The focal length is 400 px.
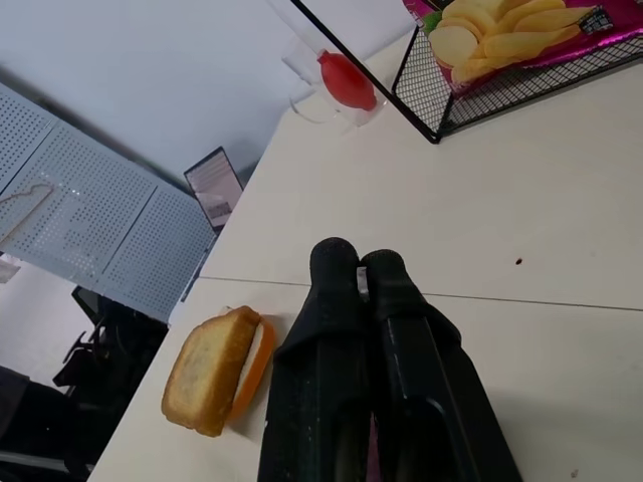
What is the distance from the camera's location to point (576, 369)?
0.599 ft

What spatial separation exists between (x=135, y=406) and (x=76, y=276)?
97.5 centimetres

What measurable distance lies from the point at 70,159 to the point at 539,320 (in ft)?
5.151

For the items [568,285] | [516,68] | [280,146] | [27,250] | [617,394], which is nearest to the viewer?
[617,394]

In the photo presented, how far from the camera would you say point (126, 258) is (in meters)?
1.483

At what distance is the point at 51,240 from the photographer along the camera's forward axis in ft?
4.471

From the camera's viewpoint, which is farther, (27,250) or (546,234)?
(27,250)

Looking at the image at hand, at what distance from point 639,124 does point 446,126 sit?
0.155 metres

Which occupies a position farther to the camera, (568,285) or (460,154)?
(460,154)

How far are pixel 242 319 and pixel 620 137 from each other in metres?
0.325

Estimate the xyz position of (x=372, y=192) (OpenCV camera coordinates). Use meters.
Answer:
(0.057, -0.050, 0.407)

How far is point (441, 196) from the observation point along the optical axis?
1.046 ft

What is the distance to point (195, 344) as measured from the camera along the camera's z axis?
44.2cm

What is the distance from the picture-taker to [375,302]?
8.0cm

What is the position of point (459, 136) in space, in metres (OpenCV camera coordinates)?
(0.124, -0.091, 0.343)

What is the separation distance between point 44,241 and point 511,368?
155.3 centimetres

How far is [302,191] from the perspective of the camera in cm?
55.1

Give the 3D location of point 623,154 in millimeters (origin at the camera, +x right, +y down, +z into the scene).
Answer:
(172, -49, 219)

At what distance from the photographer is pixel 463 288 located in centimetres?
25.4

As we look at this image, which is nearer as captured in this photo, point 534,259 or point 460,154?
point 534,259

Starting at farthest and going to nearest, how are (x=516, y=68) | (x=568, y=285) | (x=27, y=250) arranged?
(x=27, y=250)
(x=516, y=68)
(x=568, y=285)

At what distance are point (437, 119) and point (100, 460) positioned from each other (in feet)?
2.322

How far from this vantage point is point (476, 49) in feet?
0.937
